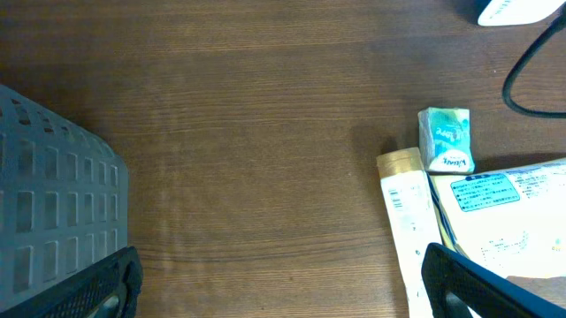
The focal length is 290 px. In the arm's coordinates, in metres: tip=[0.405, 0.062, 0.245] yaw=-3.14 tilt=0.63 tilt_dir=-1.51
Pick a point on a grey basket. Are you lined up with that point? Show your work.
Grey basket: pixel (64, 175)
Spot straight below the gripper: (292, 223)
Offset right in the picture ≈ -0.182 m
Offset up in the picture ≈ 0.040 m
Picture right, in the arm's axes = (cos(yaw), sin(yaw)) = (cos(-3.14), sin(-3.14)) = (-1.000, -0.002)
Picture up, in the arm's axes = (-sin(yaw), cos(yaw)) = (0.002, -1.000)
Move = offset right × picture right + offset up × picture up = -0.182 × (-1.000, -0.002) + 0.040 × (0.002, -1.000) = (0.182, -0.040) m
Target = tip + move = (0.405, 0.062) + (0.182, -0.040) = (0.587, 0.022) m
Distance to move = √(0.182² + (-0.040)²) = 0.186 m
Lined up (within 0.02 m)? 0.186 ≥ 0.02, so no
